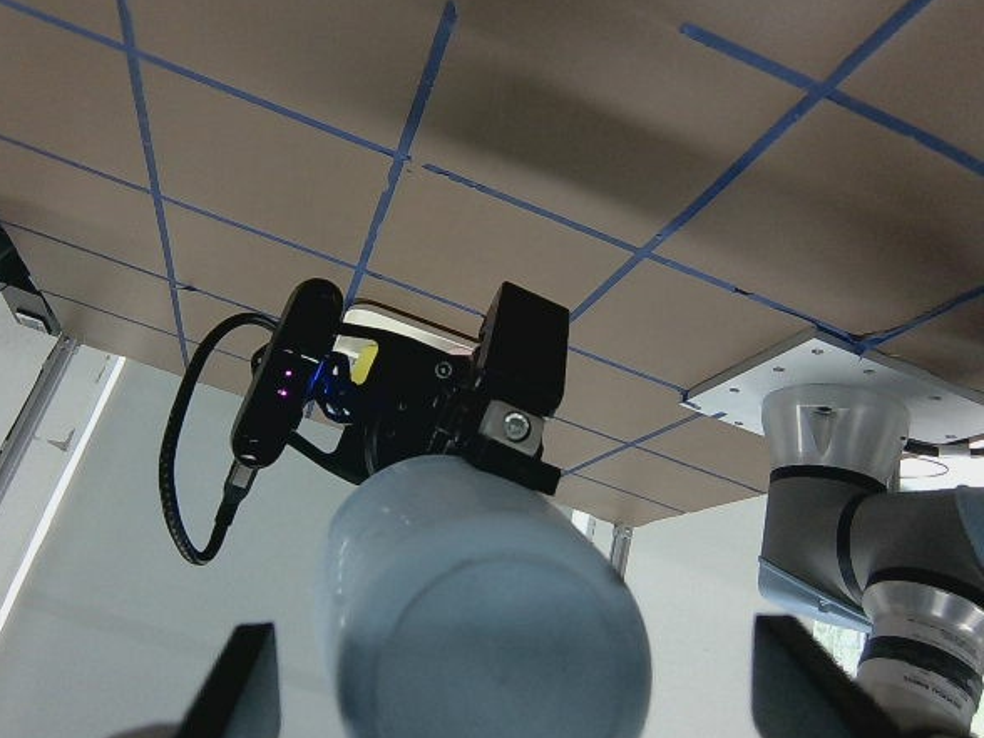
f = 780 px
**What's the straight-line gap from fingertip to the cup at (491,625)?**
Close to 6 mm.

